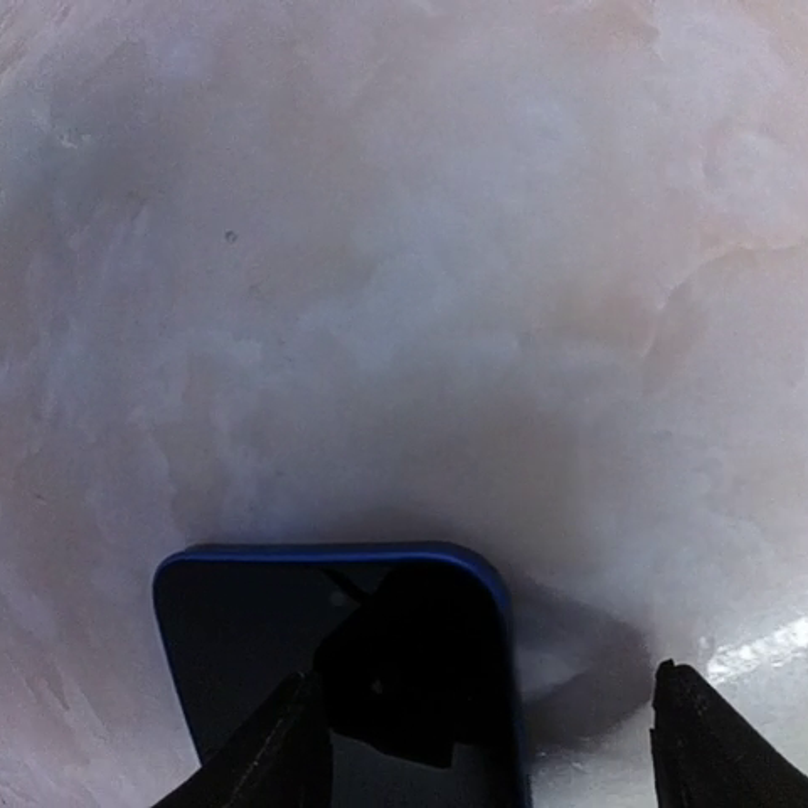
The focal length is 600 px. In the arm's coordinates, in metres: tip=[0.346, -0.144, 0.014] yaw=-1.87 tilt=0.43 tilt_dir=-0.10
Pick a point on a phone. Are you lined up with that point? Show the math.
Phone: pixel (401, 627)
Where the gripper would land: (490, 699)
Error right in the picture ≈ -0.014 m
Error up in the picture ≈ 0.015 m
Picture right, in the arm's axes = (cos(yaw), sin(yaw)) = (cos(-1.87), sin(-1.87)) = (-0.295, -0.956)
Picture up, in the arm's axes = (-sin(yaw), cos(yaw)) = (0.956, -0.295)
Move = error right × picture right + error up × picture up = -0.014 × (-0.295, -0.956) + 0.015 × (0.956, -0.295) = (0.018, 0.009) m
Goal = tip + move = (0.346, -0.144) + (0.018, 0.009) = (0.364, -0.135) m
Length of the move = √(0.018² + 0.009²) = 0.02012 m
Lined up (within 0.02 m)? 0.02012 ≥ 0.02, so no
